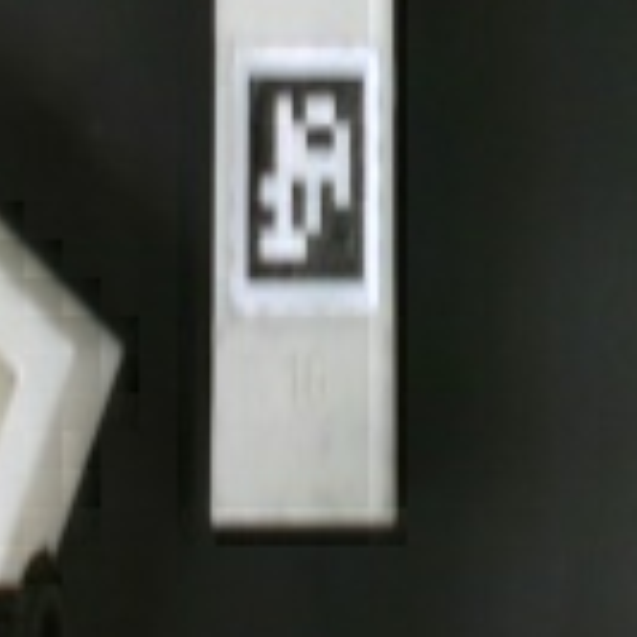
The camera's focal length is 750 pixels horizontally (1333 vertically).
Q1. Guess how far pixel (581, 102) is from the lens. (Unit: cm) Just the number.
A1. 15.6

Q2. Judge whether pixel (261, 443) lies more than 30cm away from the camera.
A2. no

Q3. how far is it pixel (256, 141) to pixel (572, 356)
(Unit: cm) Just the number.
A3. 7.3

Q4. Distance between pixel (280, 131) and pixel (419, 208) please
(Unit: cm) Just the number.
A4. 4.0

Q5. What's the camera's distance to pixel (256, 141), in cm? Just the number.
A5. 12.5

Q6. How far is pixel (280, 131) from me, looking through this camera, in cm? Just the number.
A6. 12.5

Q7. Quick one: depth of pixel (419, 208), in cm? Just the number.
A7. 15.5

